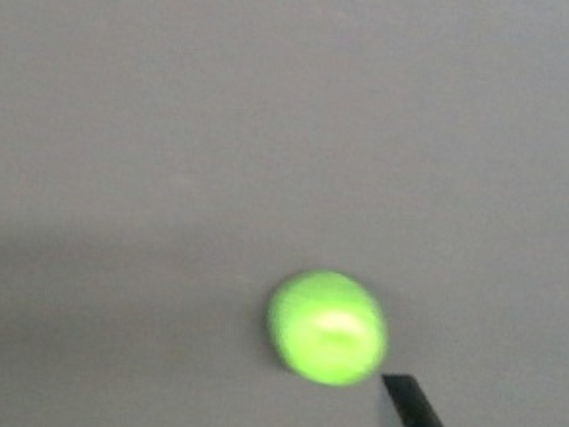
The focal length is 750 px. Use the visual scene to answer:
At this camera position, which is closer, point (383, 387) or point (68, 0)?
point (383, 387)

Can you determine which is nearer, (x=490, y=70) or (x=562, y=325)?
(x=490, y=70)

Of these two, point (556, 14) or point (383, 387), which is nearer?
point (383, 387)

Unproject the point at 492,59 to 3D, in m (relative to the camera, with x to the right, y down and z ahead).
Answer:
(0.148, -0.112, 0.553)

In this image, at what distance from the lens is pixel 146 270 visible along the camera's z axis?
56.2 centimetres

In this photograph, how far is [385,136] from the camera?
0.557m

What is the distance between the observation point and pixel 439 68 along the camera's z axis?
0.550 m

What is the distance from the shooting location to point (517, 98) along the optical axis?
0.562m

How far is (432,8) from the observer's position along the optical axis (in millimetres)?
538

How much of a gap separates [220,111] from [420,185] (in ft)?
0.515

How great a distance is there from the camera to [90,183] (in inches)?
21.27

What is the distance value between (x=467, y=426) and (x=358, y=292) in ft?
0.520

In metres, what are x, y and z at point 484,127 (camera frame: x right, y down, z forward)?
(0.144, -0.064, 0.564)

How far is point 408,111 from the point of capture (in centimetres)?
55.5

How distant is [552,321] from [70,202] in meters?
0.375

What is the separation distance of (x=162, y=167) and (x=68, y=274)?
0.354 ft

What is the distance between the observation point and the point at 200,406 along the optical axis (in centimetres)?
59.3

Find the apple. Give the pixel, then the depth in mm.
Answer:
(327, 325), 522 mm
